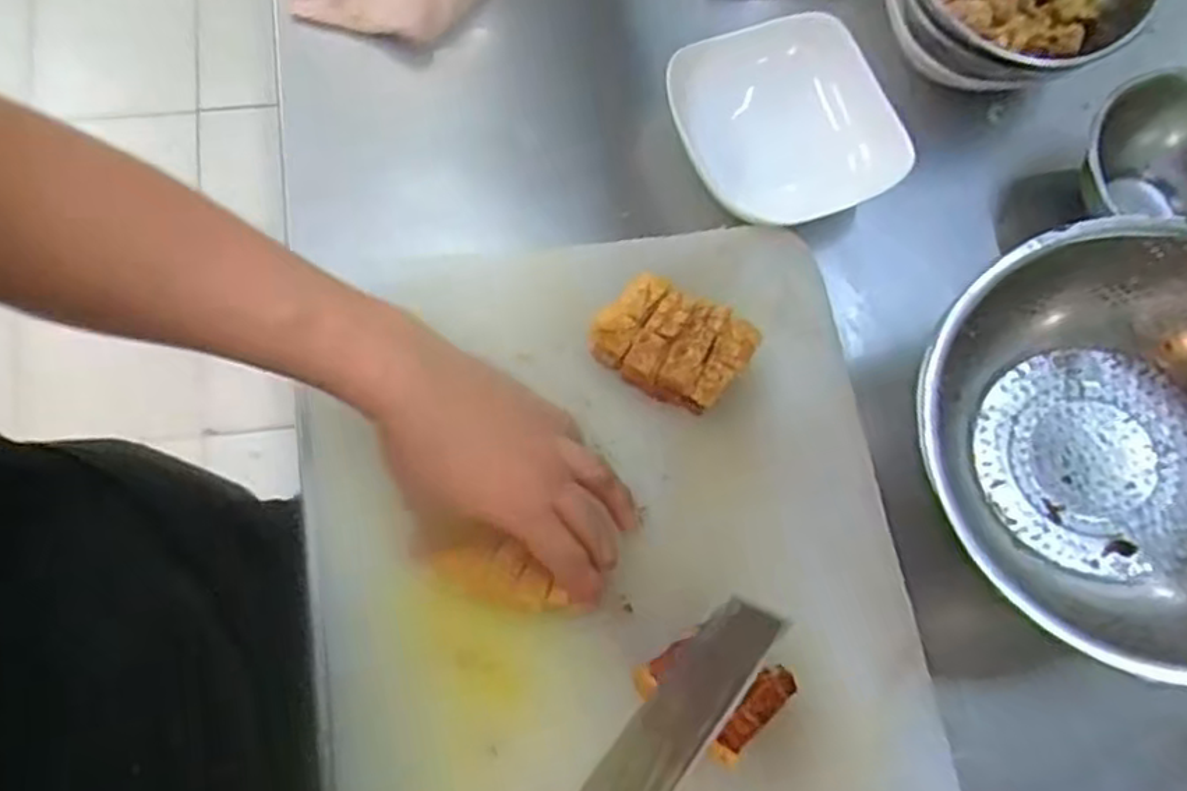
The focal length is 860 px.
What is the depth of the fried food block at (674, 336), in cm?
53.1
